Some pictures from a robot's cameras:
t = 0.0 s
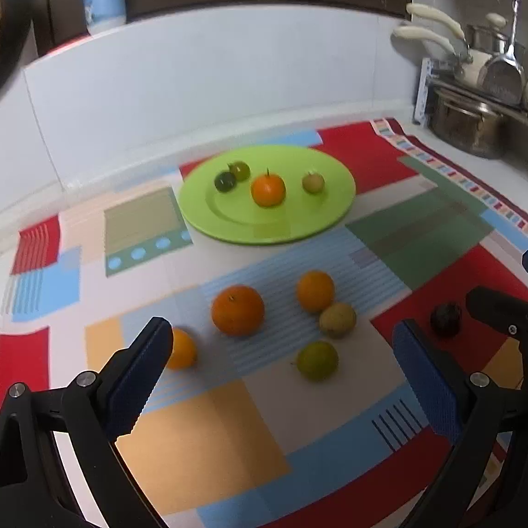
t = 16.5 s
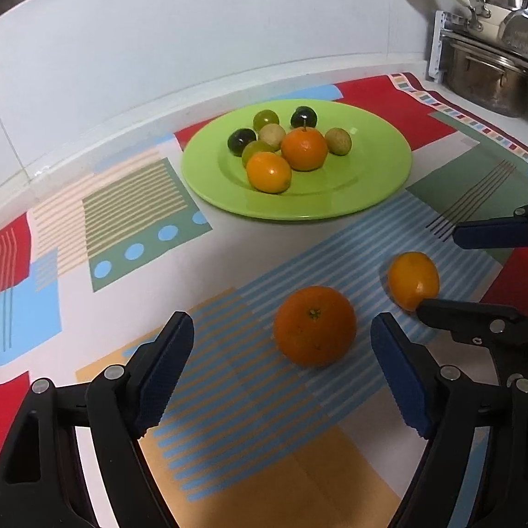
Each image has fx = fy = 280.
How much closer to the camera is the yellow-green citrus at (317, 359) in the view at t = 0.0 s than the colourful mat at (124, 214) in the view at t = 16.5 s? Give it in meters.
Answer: 0.050 m
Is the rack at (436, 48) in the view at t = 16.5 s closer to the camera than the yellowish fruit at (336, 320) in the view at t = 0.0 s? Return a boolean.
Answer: False
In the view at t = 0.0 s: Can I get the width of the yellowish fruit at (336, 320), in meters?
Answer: 0.029 m
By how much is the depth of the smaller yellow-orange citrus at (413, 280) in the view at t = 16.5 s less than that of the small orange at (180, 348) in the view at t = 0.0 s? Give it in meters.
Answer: 0.039 m
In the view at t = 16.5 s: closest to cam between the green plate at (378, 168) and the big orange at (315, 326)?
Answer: The big orange
